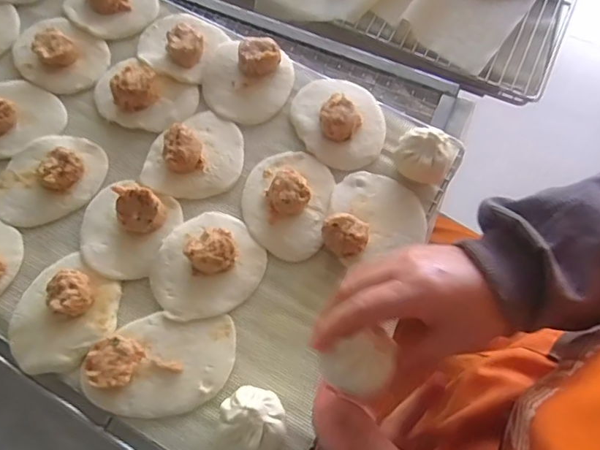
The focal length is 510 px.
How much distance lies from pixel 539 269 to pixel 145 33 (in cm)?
46.3

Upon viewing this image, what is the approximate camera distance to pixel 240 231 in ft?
1.53

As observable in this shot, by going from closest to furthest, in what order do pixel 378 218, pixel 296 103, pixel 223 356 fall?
pixel 223 356 < pixel 378 218 < pixel 296 103

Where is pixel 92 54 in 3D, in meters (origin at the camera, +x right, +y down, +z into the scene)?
(-0.222, -0.182, 0.544)

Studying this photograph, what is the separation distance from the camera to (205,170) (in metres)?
0.49

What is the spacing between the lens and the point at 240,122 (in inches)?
20.19

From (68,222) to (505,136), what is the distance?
4.398 feet

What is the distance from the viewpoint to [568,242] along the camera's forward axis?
32.0 centimetres

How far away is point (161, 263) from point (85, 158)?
13.7 cm

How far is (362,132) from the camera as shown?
0.50m

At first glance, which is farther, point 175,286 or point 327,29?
point 327,29

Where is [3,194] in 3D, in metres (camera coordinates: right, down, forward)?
(-0.281, -0.029, 0.481)

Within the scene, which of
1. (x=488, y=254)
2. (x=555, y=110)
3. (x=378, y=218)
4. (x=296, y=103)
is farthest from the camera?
(x=555, y=110)

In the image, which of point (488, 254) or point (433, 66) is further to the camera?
point (433, 66)

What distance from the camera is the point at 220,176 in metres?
0.49

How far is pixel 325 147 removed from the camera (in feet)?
1.63

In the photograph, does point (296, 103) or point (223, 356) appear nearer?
point (223, 356)

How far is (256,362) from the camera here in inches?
16.91

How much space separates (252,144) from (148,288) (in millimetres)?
177

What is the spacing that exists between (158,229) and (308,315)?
0.514 ft

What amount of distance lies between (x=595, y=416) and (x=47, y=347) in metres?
0.39

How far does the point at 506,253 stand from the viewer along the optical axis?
0.32 m

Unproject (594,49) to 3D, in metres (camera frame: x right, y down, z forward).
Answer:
(0.948, -0.566, 1.654)
